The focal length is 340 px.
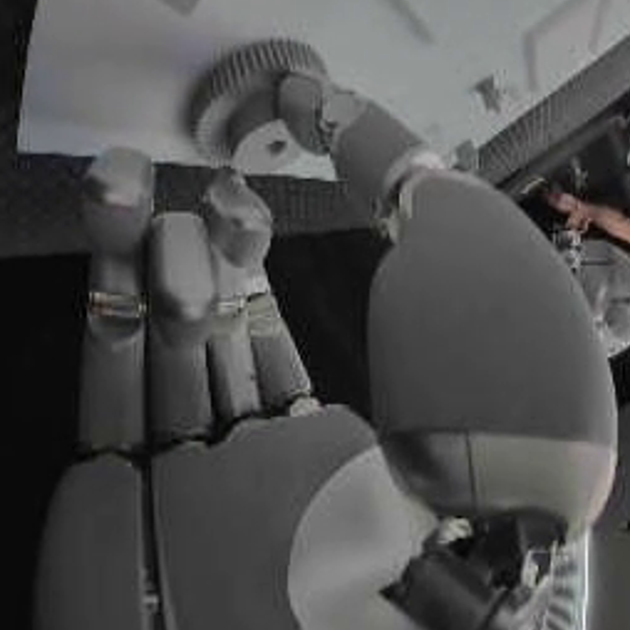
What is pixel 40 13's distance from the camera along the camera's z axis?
0.175ft

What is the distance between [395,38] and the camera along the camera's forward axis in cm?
11.8

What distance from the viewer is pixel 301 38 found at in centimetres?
10.0

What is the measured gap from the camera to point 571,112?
0.382m

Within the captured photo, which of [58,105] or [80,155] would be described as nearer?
[58,105]

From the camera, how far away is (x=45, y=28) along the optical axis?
57 millimetres

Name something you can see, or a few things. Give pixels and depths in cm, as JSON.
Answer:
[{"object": "small grey toothed gear", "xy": [249, 88], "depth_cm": 9.8}]

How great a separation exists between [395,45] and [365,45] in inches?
0.68

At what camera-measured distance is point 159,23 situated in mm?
73

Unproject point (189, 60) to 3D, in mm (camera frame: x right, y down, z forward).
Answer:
(-42, -64, 90)

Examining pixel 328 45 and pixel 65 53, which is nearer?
pixel 65 53

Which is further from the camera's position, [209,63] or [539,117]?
[539,117]

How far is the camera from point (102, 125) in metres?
0.099

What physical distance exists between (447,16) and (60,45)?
0.434ft

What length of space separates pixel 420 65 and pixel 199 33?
4.55 inches

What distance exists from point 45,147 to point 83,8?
5.5 cm

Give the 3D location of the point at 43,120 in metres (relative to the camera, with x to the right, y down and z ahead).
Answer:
(-0.094, -0.047, 0.082)

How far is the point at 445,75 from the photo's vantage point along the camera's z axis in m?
0.163
